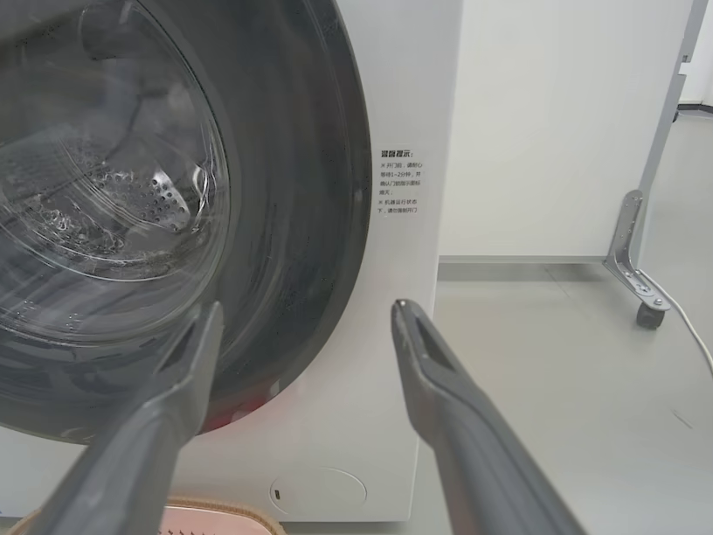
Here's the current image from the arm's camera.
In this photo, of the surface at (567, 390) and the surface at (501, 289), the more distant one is the surface at (501, 289).
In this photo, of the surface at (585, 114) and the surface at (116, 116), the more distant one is the surface at (585, 114).
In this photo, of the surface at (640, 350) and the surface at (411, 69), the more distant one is the surface at (640, 350).
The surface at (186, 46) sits 11 in from the camera.
